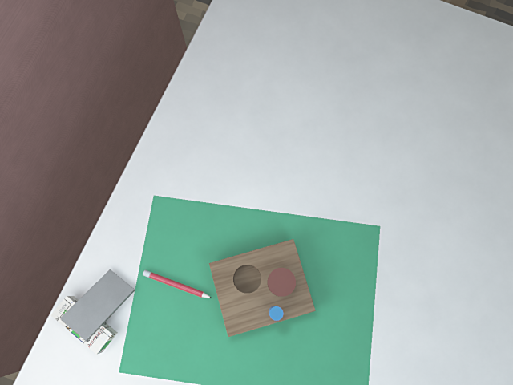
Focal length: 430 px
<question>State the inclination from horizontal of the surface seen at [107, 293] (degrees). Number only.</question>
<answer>23</answer>
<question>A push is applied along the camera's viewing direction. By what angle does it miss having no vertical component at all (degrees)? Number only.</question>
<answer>77</answer>
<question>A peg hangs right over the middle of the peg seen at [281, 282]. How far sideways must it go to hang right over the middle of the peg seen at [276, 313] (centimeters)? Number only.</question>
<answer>4</answer>
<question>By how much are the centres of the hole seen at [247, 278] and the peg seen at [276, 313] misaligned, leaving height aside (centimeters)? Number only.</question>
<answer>6</answer>
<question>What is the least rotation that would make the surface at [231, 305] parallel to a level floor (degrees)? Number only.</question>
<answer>0</answer>
